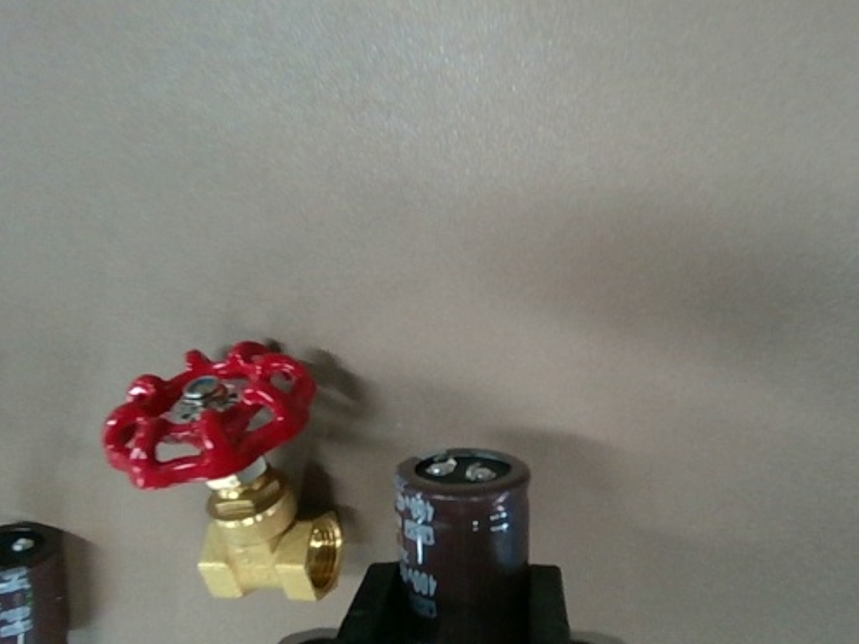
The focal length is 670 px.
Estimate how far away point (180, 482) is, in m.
0.155
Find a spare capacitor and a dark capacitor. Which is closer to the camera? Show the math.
Spare capacitor: pixel (6, 605), depth ~ 20.8 cm
Dark capacitor: pixel (463, 556), depth ~ 13.8 cm
Compare the depths: 13.8 < 20.8
Closer to the camera: dark capacitor
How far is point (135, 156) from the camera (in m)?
0.184
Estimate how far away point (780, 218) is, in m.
0.160
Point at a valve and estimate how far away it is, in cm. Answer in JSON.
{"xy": [231, 470], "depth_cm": 15.4}
